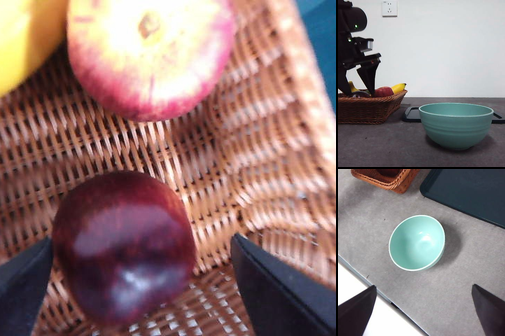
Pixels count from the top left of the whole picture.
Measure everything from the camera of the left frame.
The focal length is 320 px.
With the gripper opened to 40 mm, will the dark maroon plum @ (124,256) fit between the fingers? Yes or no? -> no
